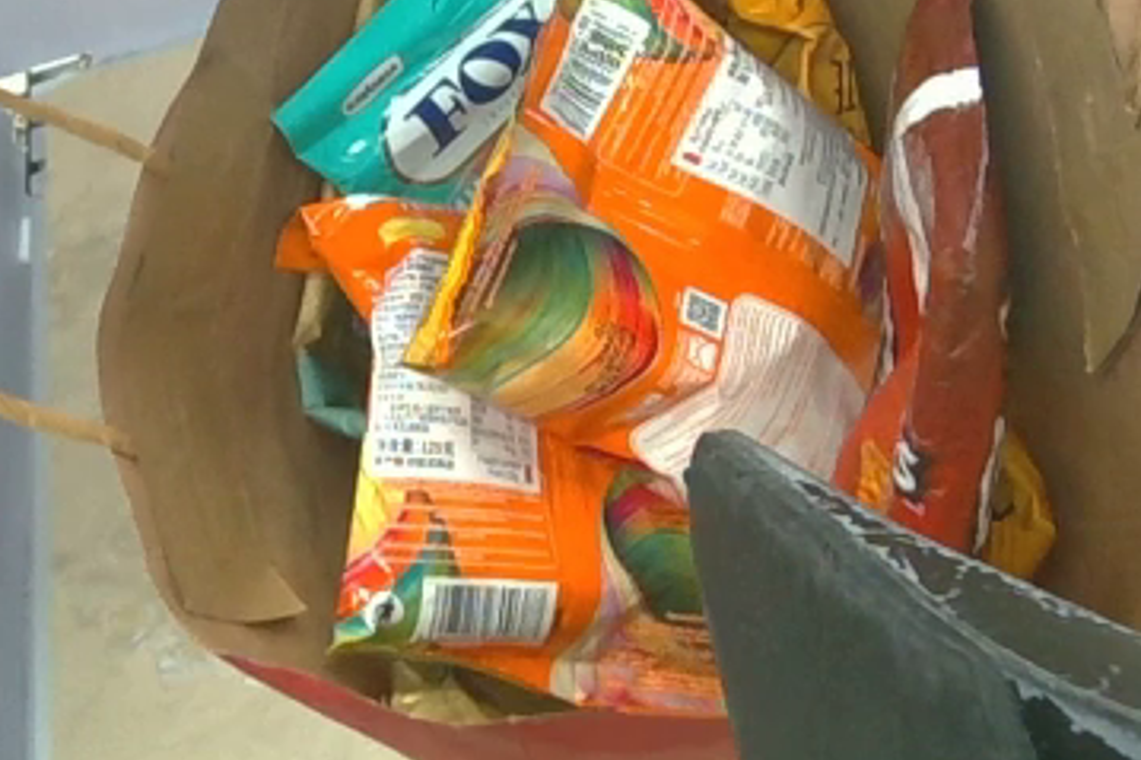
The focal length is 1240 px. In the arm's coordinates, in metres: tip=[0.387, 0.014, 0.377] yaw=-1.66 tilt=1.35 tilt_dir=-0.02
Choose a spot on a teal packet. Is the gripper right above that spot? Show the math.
Teal packet: pixel (449, 52)
Spot straight below the gripper: (570, 709)
Error right in the image: about -0.017 m
Error up in the image: about 0.184 m
Image right, in the arm's axes = (cos(yaw), sin(yaw)) = (cos(-1.66), sin(-1.66)) = (-0.089, -0.996)
Image up, in the arm's axes = (-sin(yaw), cos(yaw)) = (0.996, -0.089)
Move = error right * image right + error up * image up = -0.017 * (-0.089, -0.996) + 0.184 * (0.996, -0.089) = (0.185, 0.001) m
New position = tip + move = (0.387, 0.014) + (0.185, 0.001) = (0.572, 0.015) m
Distance to move = sqrt(0.185^2 + 0.001^2) = 0.185 m
Lined up (within 0.02 m)? 0.185 >= 0.02, so no
